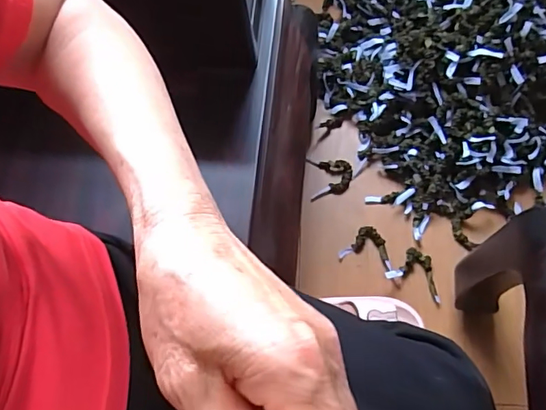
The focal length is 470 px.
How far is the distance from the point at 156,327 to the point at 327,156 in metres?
0.855

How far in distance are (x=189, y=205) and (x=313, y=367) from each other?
3.36 inches

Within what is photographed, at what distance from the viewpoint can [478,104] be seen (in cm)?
86.7

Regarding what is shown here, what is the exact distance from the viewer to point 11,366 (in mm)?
267

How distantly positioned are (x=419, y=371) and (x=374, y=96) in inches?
25.72

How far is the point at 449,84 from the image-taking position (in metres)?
0.878

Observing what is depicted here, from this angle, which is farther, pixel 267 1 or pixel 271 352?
pixel 267 1

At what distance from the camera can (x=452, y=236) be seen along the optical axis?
0.913 m

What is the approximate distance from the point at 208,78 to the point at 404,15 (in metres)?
0.553

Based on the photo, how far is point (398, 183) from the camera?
0.943 m

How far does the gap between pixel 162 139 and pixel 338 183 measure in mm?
758

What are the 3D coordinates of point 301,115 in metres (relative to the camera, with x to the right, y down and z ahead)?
(0.046, -0.145, 0.745)

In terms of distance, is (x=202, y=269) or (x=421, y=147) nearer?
(x=202, y=269)

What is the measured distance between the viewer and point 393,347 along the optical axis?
0.448 m

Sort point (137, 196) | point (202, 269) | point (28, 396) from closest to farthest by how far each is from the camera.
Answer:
point (202, 269) < point (137, 196) < point (28, 396)

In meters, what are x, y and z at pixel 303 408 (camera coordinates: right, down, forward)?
(0.010, 0.067, 0.159)

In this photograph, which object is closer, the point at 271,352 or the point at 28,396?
the point at 271,352

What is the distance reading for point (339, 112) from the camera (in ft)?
3.305

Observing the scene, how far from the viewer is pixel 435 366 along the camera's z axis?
435 millimetres

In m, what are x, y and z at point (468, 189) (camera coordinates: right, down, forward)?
(0.372, -0.031, 0.890)

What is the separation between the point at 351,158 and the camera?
0.988m

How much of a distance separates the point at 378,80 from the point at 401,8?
0.537 feet

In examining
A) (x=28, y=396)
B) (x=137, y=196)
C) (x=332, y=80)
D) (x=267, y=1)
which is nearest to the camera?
(x=137, y=196)
